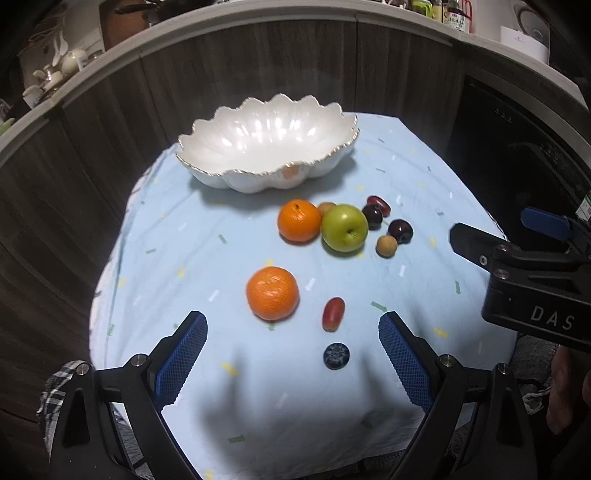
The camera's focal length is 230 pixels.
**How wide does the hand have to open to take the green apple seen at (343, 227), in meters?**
about 0.046 meters

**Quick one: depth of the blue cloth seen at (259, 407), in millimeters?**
about 147 millimeters

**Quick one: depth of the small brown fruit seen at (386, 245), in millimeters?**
about 219 millimeters

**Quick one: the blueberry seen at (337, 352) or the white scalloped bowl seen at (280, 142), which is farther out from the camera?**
the white scalloped bowl

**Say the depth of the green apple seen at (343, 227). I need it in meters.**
about 0.209 meters

